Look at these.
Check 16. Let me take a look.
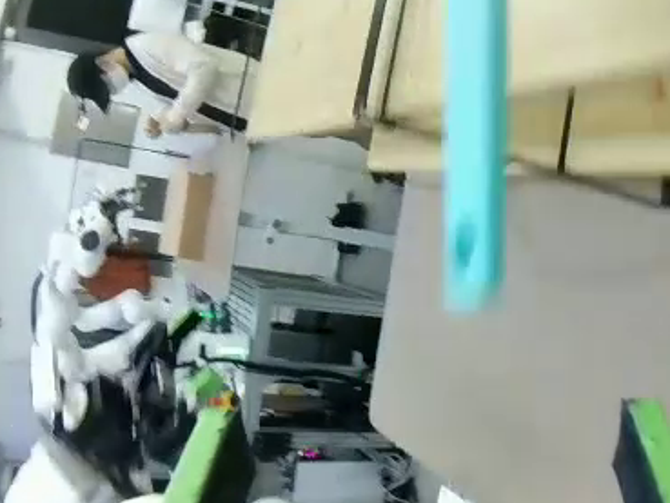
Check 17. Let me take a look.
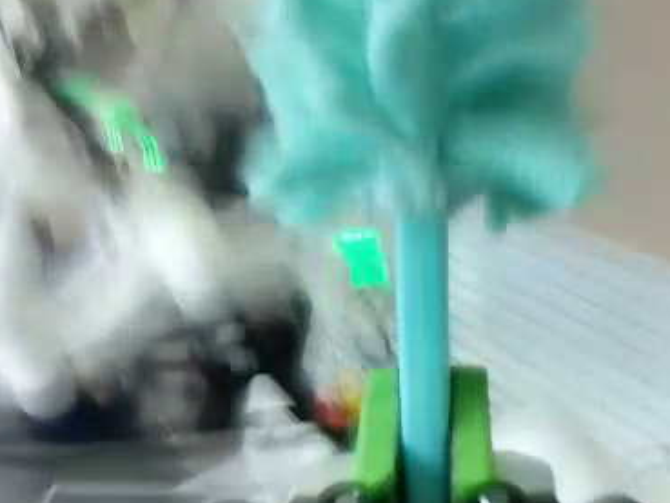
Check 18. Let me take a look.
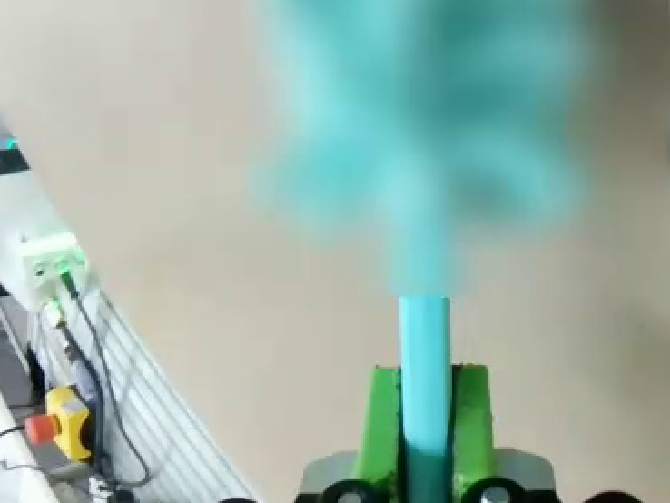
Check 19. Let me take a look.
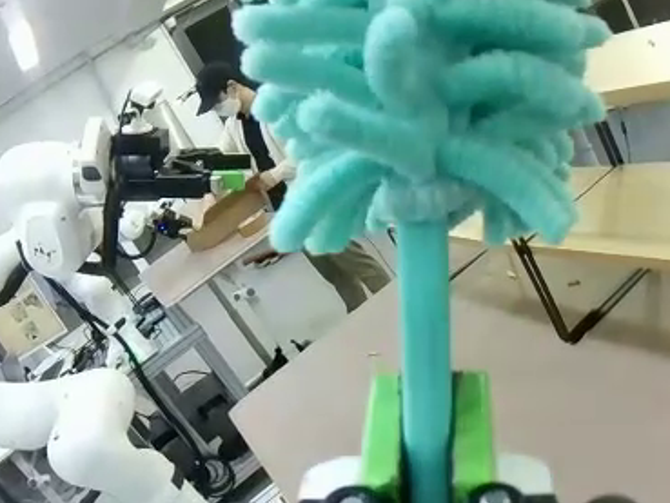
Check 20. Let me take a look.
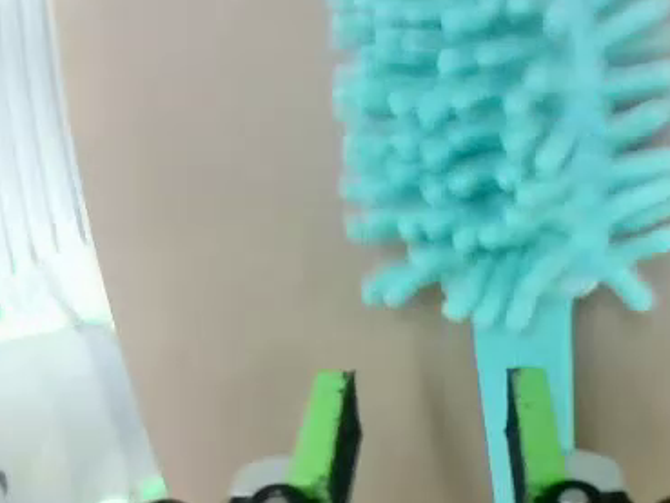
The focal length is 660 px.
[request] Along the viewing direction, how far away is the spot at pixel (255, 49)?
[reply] Approximately 0.26m.
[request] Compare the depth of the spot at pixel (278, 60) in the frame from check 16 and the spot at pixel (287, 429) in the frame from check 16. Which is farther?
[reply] The spot at pixel (287, 429) in the frame from check 16, by depth.
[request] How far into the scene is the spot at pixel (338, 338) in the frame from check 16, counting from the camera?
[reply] I'd estimate 2.79m.
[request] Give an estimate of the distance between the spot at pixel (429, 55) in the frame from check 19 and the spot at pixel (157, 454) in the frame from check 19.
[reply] It comes to 1.03m.
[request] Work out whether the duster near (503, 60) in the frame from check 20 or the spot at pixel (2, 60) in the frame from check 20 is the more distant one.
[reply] The spot at pixel (2, 60) in the frame from check 20, I'd say.
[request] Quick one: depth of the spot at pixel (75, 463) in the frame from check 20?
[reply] I'd estimate 0.39m.
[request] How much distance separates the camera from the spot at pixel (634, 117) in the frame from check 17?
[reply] I'd say 0.59m.
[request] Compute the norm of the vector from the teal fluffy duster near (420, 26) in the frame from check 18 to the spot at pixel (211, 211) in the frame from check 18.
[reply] I get 0.27m.
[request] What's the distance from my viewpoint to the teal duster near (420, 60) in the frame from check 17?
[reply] That's 0.10m.
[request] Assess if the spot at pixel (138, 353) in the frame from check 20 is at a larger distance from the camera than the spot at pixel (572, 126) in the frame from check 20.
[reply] Yes
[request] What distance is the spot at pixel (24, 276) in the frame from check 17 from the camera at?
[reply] 1.00m from the camera.
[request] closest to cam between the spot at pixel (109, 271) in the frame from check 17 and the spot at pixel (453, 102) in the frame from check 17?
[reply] It's the spot at pixel (453, 102) in the frame from check 17.
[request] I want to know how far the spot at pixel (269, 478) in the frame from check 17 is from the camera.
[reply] The camera is 1.18m from the spot at pixel (269, 478) in the frame from check 17.
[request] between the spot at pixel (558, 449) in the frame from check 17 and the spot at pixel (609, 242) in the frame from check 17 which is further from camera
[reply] The spot at pixel (558, 449) in the frame from check 17 sits farther back.
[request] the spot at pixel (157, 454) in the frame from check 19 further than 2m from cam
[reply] No
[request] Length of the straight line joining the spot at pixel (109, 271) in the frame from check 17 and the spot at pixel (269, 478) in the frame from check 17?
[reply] Straight line: 0.48m.
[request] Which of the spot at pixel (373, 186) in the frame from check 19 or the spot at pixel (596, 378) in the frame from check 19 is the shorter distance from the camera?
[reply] the spot at pixel (373, 186) in the frame from check 19
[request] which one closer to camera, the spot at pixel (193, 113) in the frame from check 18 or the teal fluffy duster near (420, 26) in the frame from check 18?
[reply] the teal fluffy duster near (420, 26) in the frame from check 18
